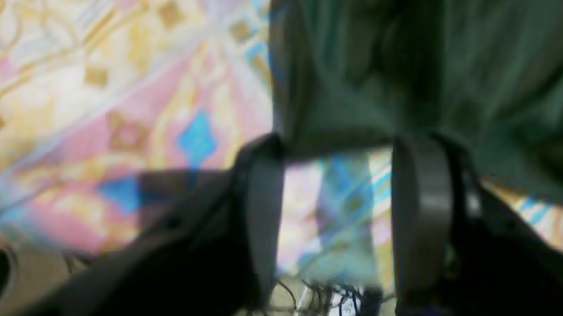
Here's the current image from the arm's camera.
Compute the depth of the surface at (82, 242) in camera coordinates. I need it in metres. Roughly is fine.

0.16

does the surface at (398, 21) exceed 0.07 metres in distance from the camera
(Y/N)

Y

If I'm looking through this camera, how far away is the surface at (389, 287), in metres? Roughly is fine.

0.16

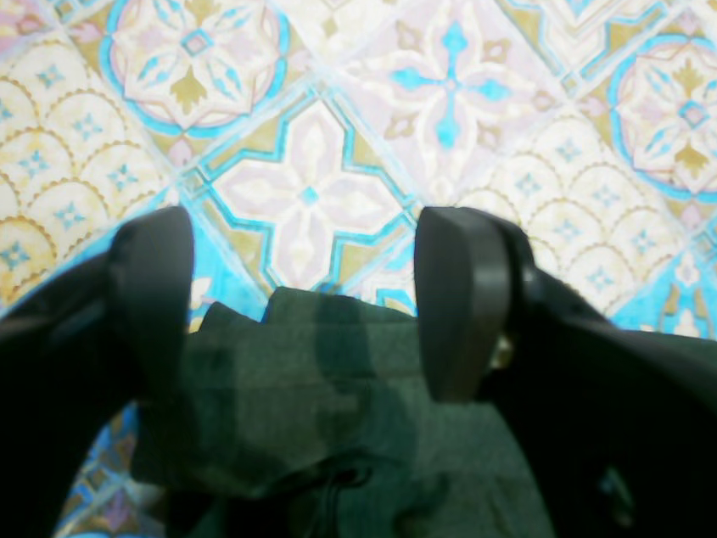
Compute the depth of the surface at (638, 359) in camera coordinates. I need it in metres. Roughly is fine.

0.06

does the surface at (657, 168) exceed 0.12 metres in distance from the camera
(Y/N)

Y

If I'm looking through this camera, how far away is the surface at (526, 293), in metres? Roughly is fine.

0.08

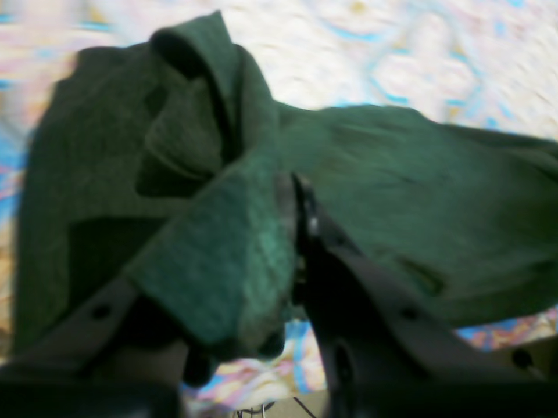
Compute the depth of the surface at (550, 129) in camera coordinates. I need it in metres. Roughly is fine.

0.28

does the surface at (14, 29) exceed 0.08 metres in distance from the camera
(Y/N)

Y

If I'm looking through this camera, how far away is the surface at (304, 398), in metres? Roughly is fine.

0.22

